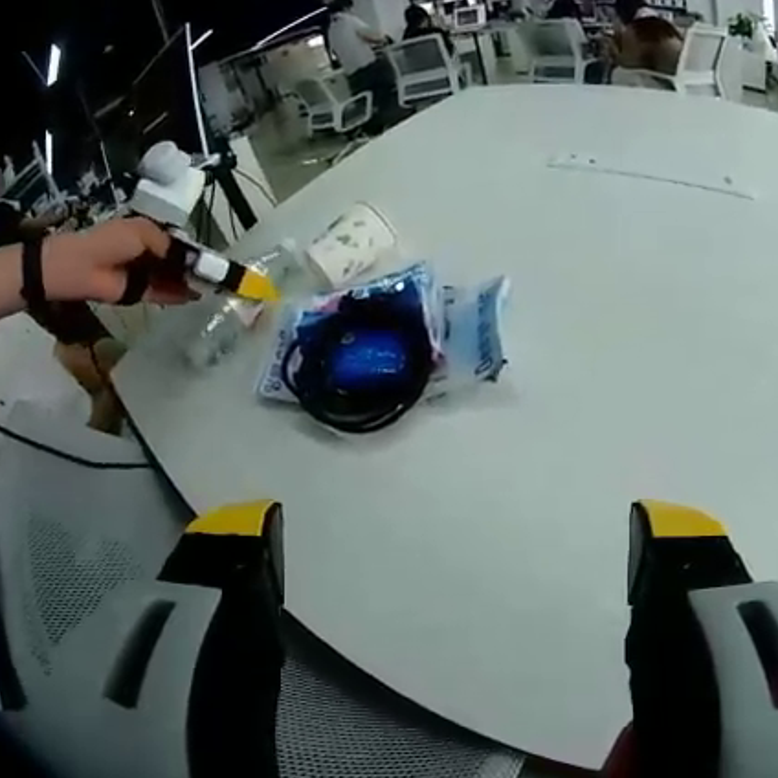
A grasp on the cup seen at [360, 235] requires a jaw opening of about 6.0 cm.
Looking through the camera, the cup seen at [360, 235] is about 36.2 cm away.
